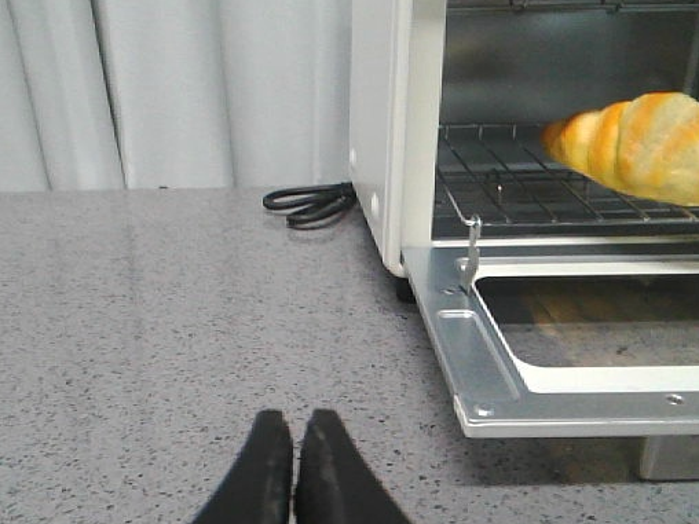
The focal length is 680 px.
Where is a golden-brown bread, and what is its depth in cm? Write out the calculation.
Pixel: (662, 146)
Endpoints: (637, 196), (646, 96)
Size in the image = sqrt((646 - 637)^2 + (196 - 96)^2) = 100 px
True size ≈ 5.4 cm
Depth = focal length * true size / size in the image = 680 * 5.4 / 100 = 36.7 cm
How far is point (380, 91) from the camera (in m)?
0.393
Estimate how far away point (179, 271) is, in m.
0.474
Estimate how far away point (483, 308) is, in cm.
33.2
